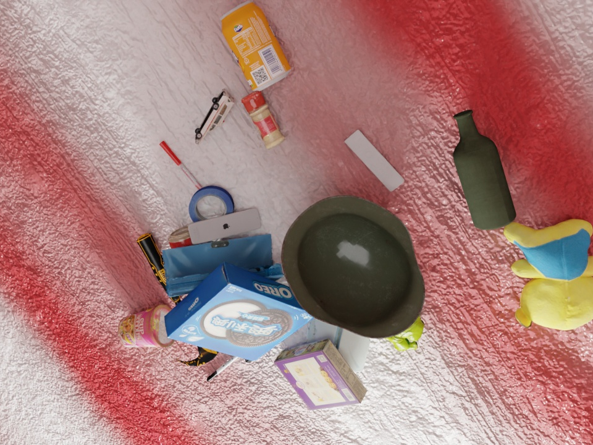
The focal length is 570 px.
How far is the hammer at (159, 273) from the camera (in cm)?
124.7
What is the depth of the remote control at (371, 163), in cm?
105.0
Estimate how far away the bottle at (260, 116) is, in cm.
106.4
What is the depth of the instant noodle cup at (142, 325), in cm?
128.1
